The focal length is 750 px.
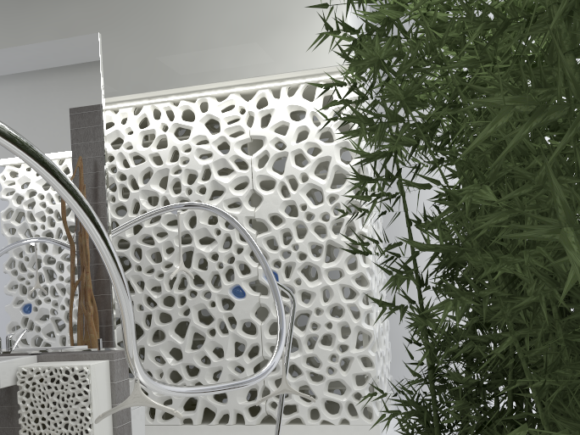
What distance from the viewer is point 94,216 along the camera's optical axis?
2559mm

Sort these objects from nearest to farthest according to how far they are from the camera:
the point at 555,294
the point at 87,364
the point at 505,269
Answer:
the point at 555,294, the point at 505,269, the point at 87,364

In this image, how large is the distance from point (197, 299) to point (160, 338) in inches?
26.7

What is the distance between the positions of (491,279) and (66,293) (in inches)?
138

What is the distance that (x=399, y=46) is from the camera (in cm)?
245

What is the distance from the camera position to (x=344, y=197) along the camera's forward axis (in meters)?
6.59

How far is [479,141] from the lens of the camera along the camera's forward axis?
109 centimetres

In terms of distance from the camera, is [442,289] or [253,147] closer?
[442,289]

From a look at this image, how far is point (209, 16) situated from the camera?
6.57 m

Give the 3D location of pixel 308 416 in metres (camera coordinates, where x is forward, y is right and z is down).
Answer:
(6.54, 0.16, 1.75)

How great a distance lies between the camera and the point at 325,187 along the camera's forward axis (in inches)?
261

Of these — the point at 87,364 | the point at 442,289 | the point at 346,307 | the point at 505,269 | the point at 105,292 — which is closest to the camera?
the point at 505,269

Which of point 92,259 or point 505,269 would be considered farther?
point 92,259

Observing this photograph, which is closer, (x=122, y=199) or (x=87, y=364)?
(x=87, y=364)

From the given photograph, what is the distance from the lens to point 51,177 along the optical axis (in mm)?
2329

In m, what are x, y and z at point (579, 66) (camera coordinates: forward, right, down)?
(1.47, 0.55, -0.28)

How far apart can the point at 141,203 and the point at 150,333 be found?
1.23 metres

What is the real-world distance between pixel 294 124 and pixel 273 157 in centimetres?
35

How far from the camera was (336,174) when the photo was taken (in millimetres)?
6856

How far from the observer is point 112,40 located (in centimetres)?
677

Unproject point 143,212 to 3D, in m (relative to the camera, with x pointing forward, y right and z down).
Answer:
(7.15, -1.40, -0.05)

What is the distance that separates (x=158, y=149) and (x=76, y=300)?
2.68 meters

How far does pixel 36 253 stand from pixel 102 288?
52 cm
